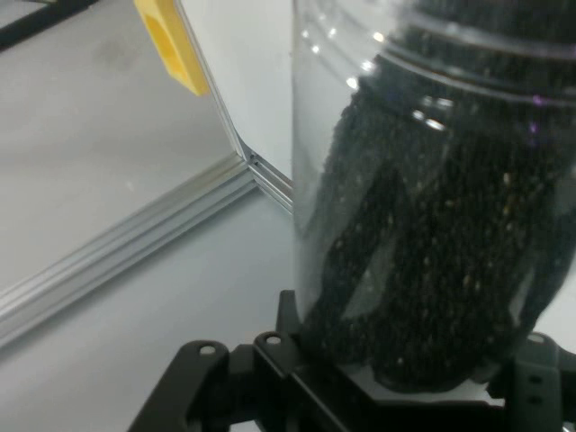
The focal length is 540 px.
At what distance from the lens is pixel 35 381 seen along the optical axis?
2.672 feet

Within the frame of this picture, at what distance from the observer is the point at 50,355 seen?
33.23 inches

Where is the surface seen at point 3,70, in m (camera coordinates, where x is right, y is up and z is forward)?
(-0.736, 0.374, 1.418)

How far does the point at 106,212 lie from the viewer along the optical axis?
3.524 feet

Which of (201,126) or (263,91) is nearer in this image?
(263,91)

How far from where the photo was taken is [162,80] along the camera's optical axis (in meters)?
1.34

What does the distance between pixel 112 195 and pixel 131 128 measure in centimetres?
20.3

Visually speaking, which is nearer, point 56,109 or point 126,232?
point 126,232

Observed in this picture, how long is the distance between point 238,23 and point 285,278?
40.8 cm

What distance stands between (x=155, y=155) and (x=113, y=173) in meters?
0.09

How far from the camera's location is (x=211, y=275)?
0.89 metres

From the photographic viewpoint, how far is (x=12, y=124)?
4.155 feet

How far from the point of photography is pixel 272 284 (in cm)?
84.0

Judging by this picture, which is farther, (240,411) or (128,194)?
(128,194)

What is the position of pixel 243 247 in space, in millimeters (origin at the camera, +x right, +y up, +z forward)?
(-76, -55, 916)

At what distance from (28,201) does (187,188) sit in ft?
1.17

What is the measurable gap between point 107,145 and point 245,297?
567mm

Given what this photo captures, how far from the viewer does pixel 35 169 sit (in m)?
1.16

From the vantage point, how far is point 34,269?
3.238ft

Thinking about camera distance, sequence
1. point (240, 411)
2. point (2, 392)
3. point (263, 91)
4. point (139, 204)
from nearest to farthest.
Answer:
point (240, 411) → point (263, 91) → point (2, 392) → point (139, 204)

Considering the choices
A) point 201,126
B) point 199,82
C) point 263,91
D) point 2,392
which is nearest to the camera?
point 263,91

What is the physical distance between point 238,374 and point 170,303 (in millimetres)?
764

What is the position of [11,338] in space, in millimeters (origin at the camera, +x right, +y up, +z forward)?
(-435, -194, 862)
